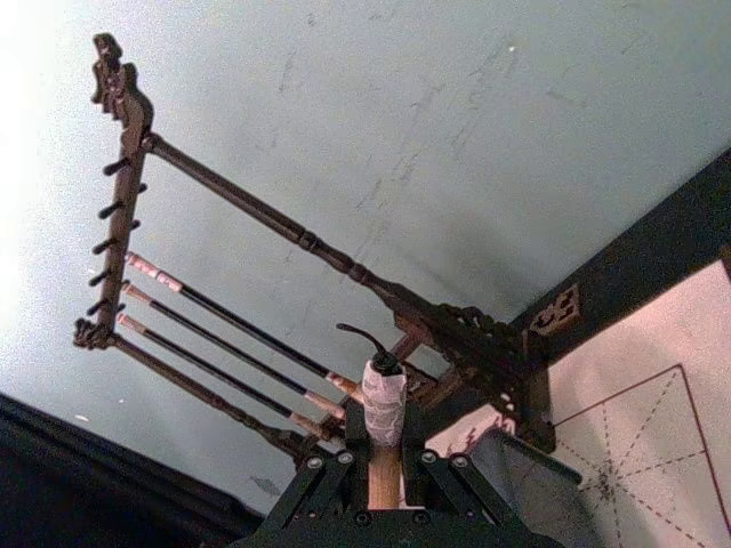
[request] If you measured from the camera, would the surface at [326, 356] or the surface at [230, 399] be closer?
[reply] The surface at [326, 356] is in front.
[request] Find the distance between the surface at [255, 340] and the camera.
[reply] Approximately 23.2 inches.
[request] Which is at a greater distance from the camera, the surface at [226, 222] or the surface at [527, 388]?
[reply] The more distant is the surface at [226, 222].
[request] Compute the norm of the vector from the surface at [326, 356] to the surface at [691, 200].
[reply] Roughly 16.3 inches.
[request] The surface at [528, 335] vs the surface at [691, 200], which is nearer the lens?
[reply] The surface at [691, 200] is the nearer one.
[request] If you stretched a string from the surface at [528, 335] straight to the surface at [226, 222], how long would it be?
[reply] It comes to 12.4 inches.
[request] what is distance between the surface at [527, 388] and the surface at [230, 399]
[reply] Roughly 21.0 inches in a straight line.
